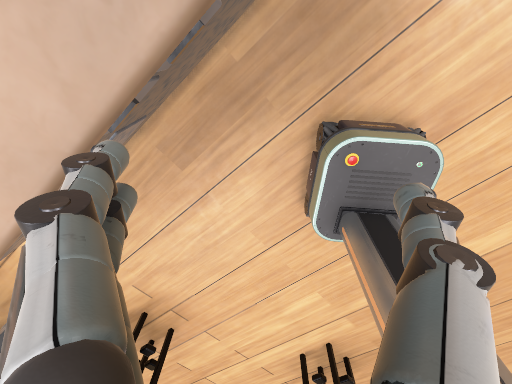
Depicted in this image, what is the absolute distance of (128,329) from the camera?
2.73 inches

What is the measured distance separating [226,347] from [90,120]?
6.902ft

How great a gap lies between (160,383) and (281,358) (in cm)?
118.9

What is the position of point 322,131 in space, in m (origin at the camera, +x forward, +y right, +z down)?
(0.985, 0.261, -0.237)

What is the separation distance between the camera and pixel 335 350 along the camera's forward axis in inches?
75.51

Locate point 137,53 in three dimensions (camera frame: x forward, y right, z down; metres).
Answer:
(0.256, -0.121, -0.141)

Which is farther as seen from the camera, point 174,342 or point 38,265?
point 174,342

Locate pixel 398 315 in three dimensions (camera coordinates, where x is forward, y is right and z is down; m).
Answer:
(0.063, 0.036, 0.031)

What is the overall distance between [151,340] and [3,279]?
106.1 centimetres

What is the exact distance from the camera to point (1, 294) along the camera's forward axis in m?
1.726

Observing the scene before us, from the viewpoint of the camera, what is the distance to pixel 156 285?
1620 mm

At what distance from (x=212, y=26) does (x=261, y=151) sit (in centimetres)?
55.5

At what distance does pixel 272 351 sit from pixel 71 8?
2248mm

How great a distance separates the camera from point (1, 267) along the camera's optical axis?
1.589m

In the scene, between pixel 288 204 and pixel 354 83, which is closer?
pixel 354 83

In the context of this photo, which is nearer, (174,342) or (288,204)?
(288,204)

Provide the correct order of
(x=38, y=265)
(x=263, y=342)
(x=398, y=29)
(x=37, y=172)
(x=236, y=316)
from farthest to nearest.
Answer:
(x=263, y=342), (x=236, y=316), (x=398, y=29), (x=37, y=172), (x=38, y=265)

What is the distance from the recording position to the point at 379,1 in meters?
0.853

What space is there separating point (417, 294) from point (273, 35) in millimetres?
1037

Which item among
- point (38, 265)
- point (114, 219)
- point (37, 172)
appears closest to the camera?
point (38, 265)

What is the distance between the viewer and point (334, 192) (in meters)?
0.944

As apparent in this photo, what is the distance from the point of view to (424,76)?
37.86 inches

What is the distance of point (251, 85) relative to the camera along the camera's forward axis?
1000 mm
